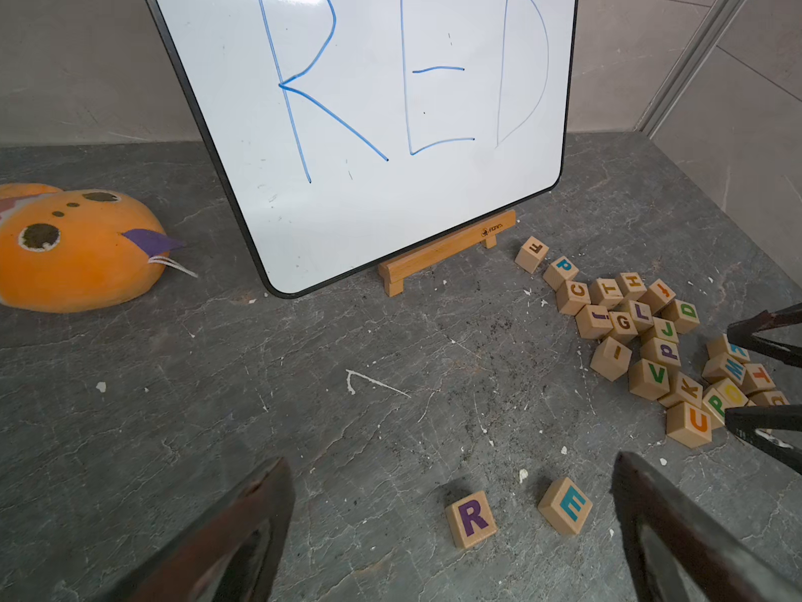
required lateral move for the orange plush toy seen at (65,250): left
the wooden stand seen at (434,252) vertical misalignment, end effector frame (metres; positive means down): 0.050
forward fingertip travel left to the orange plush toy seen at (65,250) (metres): 0.183
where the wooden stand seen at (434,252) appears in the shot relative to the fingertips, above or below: above
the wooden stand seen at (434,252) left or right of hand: left
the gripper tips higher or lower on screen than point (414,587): higher
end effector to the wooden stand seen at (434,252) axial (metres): 0.291
